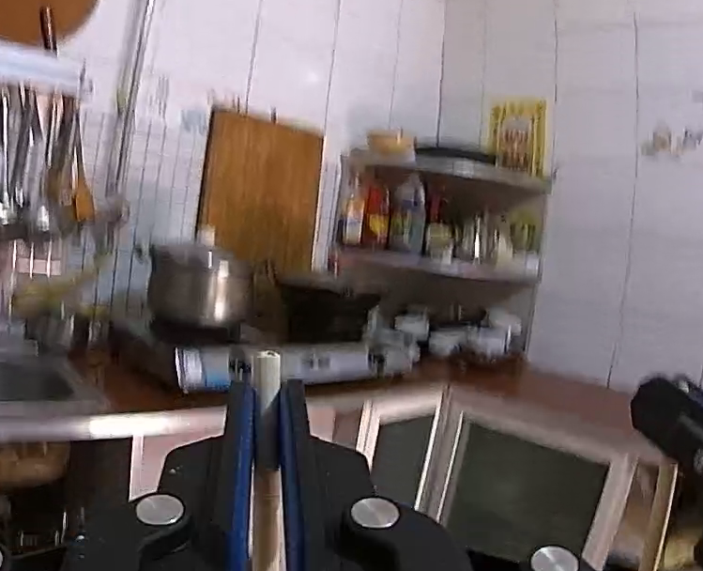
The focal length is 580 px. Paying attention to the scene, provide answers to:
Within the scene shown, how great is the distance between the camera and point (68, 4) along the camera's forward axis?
1.220 m

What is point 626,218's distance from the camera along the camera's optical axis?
1.804 meters

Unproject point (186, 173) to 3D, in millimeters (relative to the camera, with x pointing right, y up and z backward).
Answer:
(-461, 316, -1565)

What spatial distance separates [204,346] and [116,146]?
2.034 ft

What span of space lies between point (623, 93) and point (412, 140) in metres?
0.788

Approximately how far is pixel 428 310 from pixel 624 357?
0.778m

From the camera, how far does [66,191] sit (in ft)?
4.134

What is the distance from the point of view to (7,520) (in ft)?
3.671

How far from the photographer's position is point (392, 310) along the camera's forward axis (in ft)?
7.110

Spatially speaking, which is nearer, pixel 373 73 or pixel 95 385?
pixel 95 385

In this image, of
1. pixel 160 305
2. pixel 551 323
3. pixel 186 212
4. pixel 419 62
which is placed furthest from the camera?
pixel 419 62

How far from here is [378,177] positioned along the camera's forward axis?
2028mm

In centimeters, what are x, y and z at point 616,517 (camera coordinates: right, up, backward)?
(65.3, -55.5, -121.7)

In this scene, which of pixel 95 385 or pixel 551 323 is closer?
pixel 95 385

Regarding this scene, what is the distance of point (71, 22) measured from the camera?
1236 mm

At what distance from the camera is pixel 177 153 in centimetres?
153.6

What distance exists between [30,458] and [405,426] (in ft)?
3.073

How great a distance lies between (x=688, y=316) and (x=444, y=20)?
1.574 m

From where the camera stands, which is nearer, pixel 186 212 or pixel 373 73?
pixel 186 212

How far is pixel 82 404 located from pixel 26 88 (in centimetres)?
77.9

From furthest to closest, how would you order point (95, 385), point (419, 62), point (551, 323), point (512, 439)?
point (419, 62)
point (551, 323)
point (512, 439)
point (95, 385)

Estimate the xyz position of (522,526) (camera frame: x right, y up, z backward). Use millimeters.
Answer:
(469, -633, -1403)

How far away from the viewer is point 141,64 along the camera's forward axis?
139.6cm
